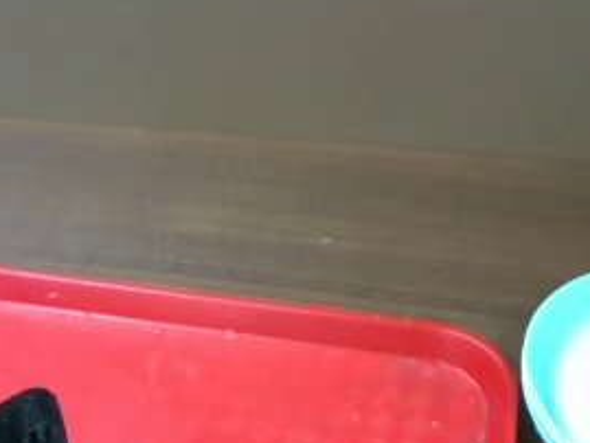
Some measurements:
what's the real distance the spot at pixel (428, 351) to the spot at pixel (132, 106)
Roughly is fine. Tell me briefly.
Answer: Close to 446mm.
please estimate depth for the spot at pixel (38, 349)
Roughly is fine. Tell me briefly.
Answer: Maybe 422mm.
Looking at this photo, what's the depth of the spot at pixel (132, 106)? Roughly is fine. Tell me briefly.
Answer: The spot at pixel (132, 106) sits about 719mm away.
Relative to the spot at pixel (27, 428), how far back does the spot at pixel (259, 132) sit? Roughly is fine. Tell me briefly.
Answer: Estimated 594mm.
How far is the spot at pixel (97, 378) from where the picture was taken? Roughly is fine. Tell me briefly.
Answer: Roughly 397mm from the viewpoint.
At what distance from the camera does the spot at pixel (428, 351) appear? Roughly is fine. Tell me briefly.
Answer: Depth: 382mm.
What distance is the spot at pixel (378, 108) from the camera at? Roughly is fine. Tell me briefly.
Answer: The depth is 637mm.
